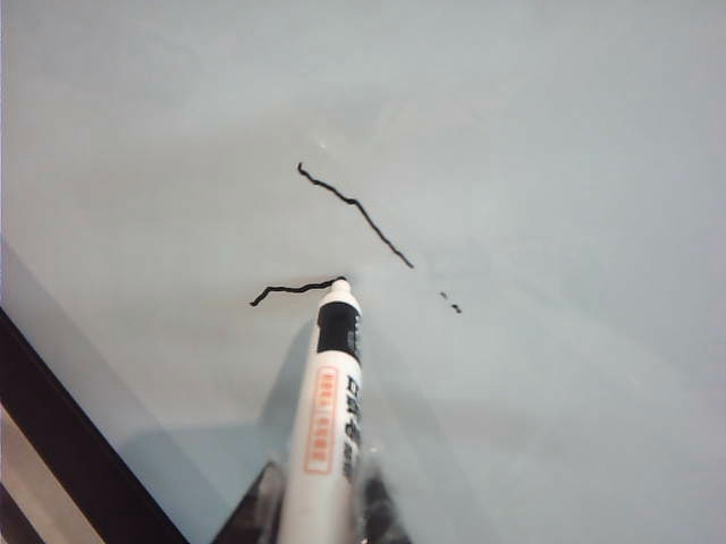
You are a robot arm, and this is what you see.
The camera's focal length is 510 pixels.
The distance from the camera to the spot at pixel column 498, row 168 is 5.8 in.
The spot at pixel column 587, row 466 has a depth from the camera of 6.3 in.
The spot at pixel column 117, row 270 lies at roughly 11.2 in from the camera.
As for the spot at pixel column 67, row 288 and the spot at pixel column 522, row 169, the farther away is the spot at pixel column 67, row 288.
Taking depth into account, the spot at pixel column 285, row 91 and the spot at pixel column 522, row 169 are 3.5 in apart.
